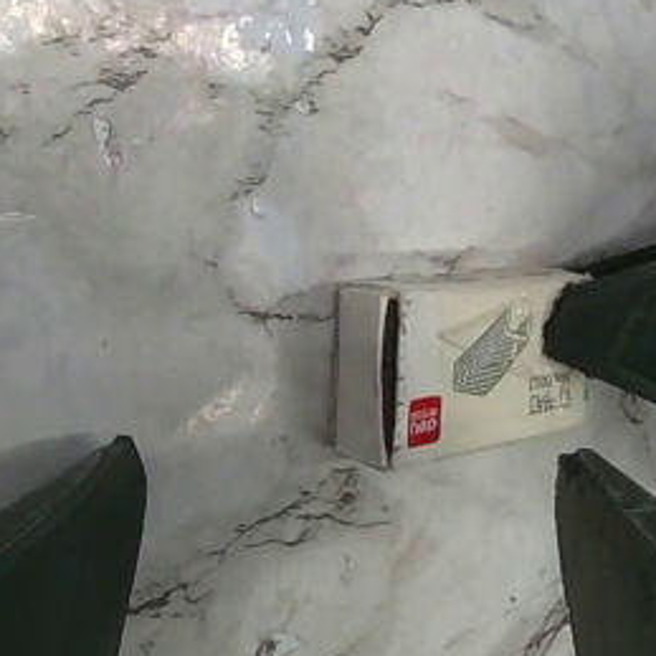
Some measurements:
Query: The small white box at pixel [444, 373] — how wide is it in reality?
Result: around 3.2 centimeters
Query: Please report the distance between the lens and the small white box at pixel [444, 373].
Result: around 17.6 centimeters
